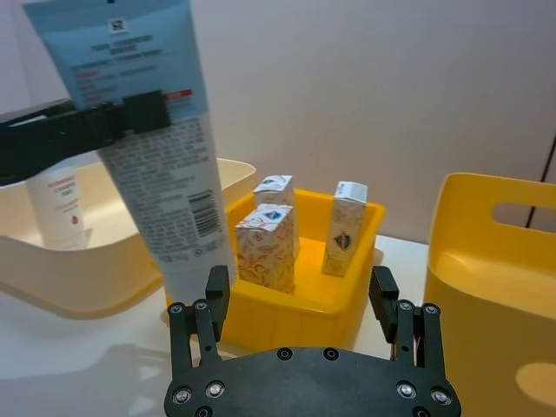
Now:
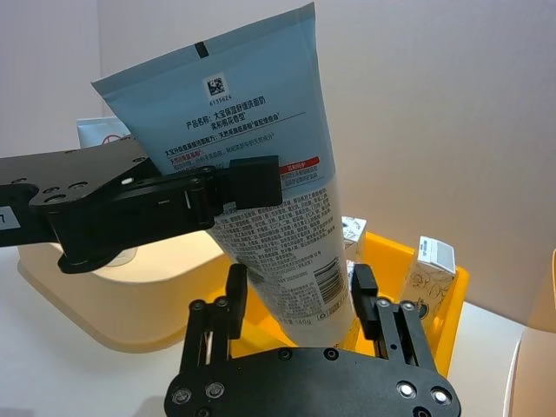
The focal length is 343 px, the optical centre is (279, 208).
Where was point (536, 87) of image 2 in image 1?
[414, 42]
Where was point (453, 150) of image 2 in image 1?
[360, 106]
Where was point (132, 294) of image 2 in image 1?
[81, 261]
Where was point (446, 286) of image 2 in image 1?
[360, 215]
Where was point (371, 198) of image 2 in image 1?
[300, 161]
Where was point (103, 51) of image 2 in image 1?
[23, 59]
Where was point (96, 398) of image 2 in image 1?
[61, 357]
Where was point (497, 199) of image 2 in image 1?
[402, 143]
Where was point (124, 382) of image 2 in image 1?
[86, 342]
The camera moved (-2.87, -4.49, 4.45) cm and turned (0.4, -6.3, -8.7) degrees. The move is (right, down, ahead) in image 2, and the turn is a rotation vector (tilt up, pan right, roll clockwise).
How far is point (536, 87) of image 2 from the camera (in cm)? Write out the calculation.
Same point in image 1: (414, 42)
Lens distortion: small
Without the rotation = (414, 42) rotated by (-0.4, 6.3, 8.7) degrees = (484, 62)
Disparity in x = 484 - 536 = -52 px
Pixels from centre = 484 - 279 = 205 px
Depth = (focal length × move right - pixels from centre × move ahead) / disparity = (343 × (-2.87) - 205 × 4.45) / (-52) = (-984.41 - 912.25) / (-52) = -1896.66 / (-52) = 36.5 cm
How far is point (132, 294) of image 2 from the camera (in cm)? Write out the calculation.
Same point in image 1: (81, 261)
Lens distortion: small
Without the rotation = (81, 261) rotated by (-0.4, 6.3, 8.7) degrees = (123, 234)
Disparity in y = 234 - 294 = -60 px
Pixels from centre = 234 - 208 = 26 px
Depth = (focal length × move down - pixels from centre × move ahead) / disparity = (343 × (-4.49) - 26 × 4.45) / (-60) = (-1540.07 - 115.7) / (-60) = -1655.77 / (-60) = 27.6 cm
